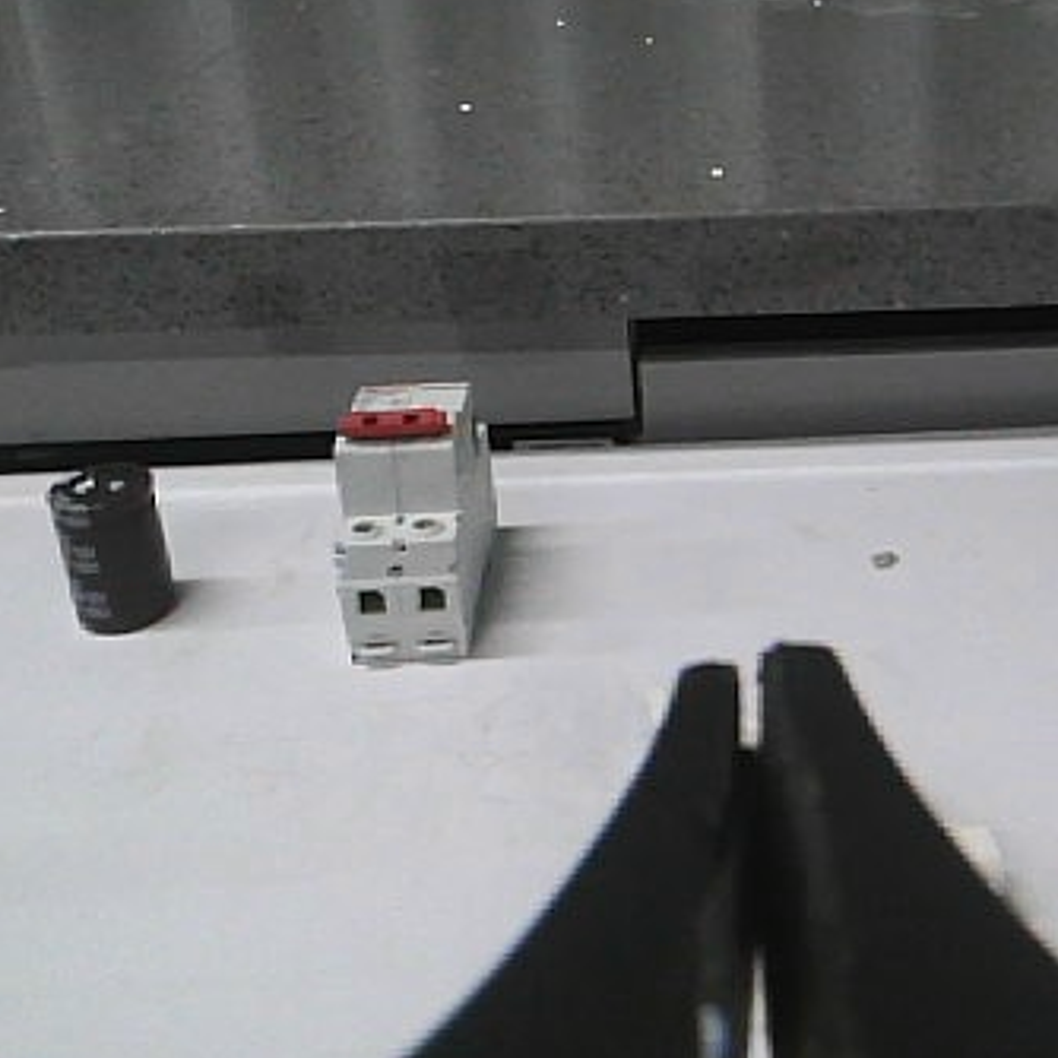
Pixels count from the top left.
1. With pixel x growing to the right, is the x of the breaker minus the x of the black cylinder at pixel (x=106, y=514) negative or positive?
positive
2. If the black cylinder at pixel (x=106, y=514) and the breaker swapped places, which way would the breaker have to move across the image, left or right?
left
